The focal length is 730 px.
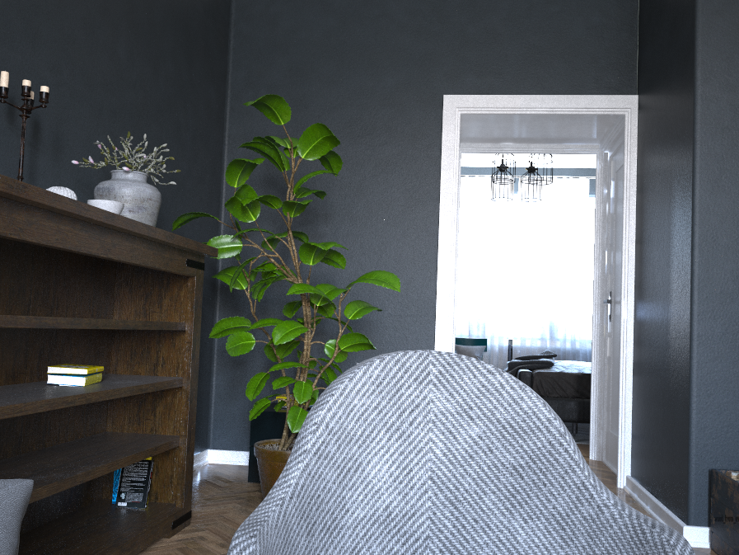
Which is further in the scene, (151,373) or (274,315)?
(274,315)

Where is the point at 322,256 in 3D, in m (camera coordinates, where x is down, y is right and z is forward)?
(-0.10, -0.22, 3.40)

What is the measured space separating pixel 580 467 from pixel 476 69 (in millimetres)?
3642

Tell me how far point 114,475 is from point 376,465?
2168mm

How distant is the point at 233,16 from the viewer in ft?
15.3

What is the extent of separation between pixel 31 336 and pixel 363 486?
181 centimetres

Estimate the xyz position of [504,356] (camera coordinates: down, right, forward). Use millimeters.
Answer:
(951, 1625, 8737)

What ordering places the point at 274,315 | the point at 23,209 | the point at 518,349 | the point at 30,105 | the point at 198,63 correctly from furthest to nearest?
the point at 518,349 → the point at 274,315 → the point at 198,63 → the point at 30,105 → the point at 23,209

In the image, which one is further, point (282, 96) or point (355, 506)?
point (282, 96)

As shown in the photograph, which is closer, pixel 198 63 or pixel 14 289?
pixel 14 289

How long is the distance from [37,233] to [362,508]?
4.09 feet

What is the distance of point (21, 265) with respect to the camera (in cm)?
251

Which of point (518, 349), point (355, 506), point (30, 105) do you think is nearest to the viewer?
point (355, 506)

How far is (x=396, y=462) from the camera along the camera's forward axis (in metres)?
1.23

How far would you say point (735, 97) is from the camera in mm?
3125

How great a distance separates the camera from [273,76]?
4.61 m

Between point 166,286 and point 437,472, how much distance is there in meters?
2.15

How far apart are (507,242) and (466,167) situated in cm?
112

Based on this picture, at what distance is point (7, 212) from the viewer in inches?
71.5

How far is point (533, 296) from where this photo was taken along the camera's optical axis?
872 cm

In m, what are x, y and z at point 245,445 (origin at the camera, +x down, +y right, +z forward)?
(1.02, -0.75, 4.45)

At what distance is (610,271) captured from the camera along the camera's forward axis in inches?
197

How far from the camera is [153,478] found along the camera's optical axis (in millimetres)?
3074
